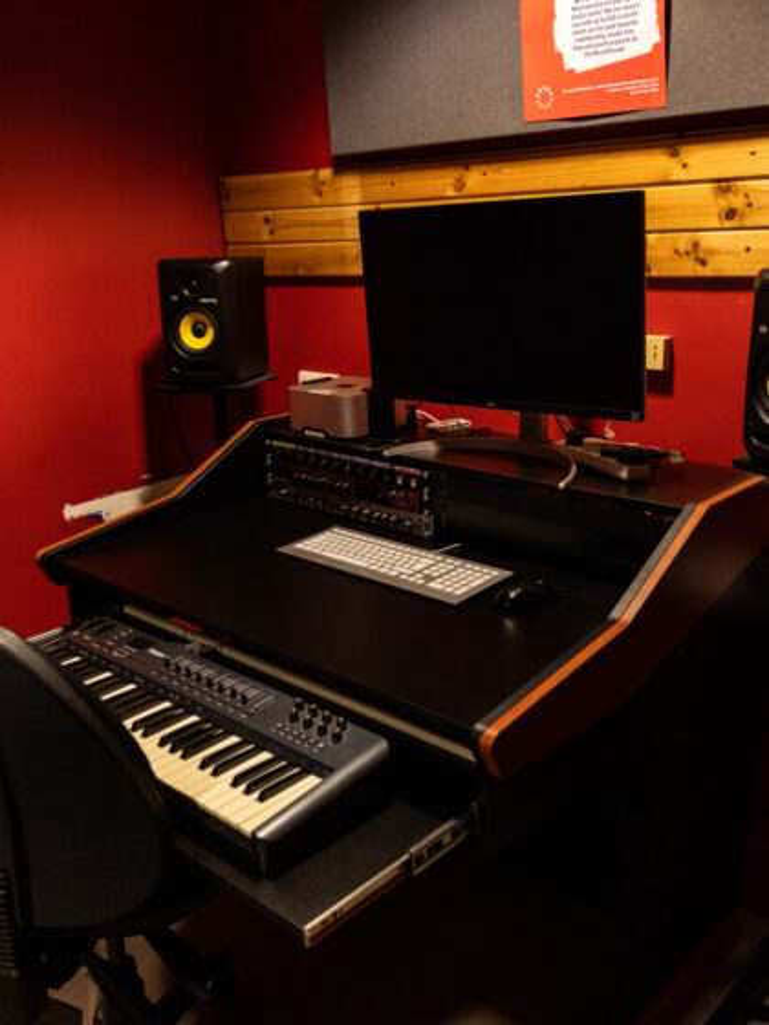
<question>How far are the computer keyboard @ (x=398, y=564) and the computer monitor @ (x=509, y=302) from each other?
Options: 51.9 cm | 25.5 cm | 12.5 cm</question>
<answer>51.9 cm</answer>
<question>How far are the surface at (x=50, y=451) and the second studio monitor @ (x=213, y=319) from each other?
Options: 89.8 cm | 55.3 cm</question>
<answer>55.3 cm</answer>
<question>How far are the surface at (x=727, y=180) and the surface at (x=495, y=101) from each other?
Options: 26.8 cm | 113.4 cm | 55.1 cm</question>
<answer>55.1 cm</answer>
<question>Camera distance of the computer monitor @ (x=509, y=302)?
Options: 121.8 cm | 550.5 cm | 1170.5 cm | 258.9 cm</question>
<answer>258.9 cm</answer>
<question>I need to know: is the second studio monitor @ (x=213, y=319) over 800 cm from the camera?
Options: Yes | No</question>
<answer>No</answer>
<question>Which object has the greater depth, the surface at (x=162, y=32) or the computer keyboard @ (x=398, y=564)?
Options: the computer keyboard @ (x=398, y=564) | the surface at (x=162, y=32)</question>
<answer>the surface at (x=162, y=32)</answer>
